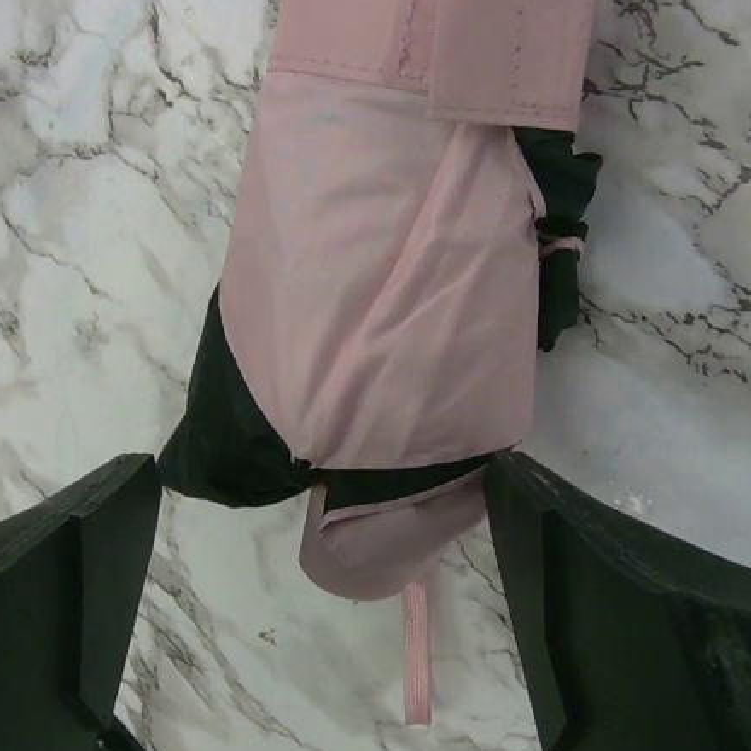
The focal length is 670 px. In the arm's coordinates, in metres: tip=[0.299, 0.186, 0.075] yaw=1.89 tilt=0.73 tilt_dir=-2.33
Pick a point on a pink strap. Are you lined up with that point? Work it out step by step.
Pink strap: at (419, 654)
Going straight down, the gripper lands at: (322, 469)
Offset right in the picture ≈ 0.005 m
Offset up in the picture ≈ -0.086 m
Picture right, in the arm's axes = (cos(yaw), sin(yaw)) = (cos(1.89), sin(1.89)) = (-0.314, 0.949)
Picture up, in the arm's axes = (-sin(yaw), cos(yaw)) = (-0.949, -0.314)
Move = offset right × picture right + offset up × picture up = 0.005 × (-0.314, 0.949) + (-0.086) × (-0.949, -0.314) = (0.080, 0.032) m
Goal = tip + move = (0.299, 0.186) + (0.080, 0.032) = (0.379, 0.218) m
Length of the move = √(0.080² + 0.032²) = 0.086 m
Lined up (within 0.02 m)? 0.086 ≥ 0.02, so no
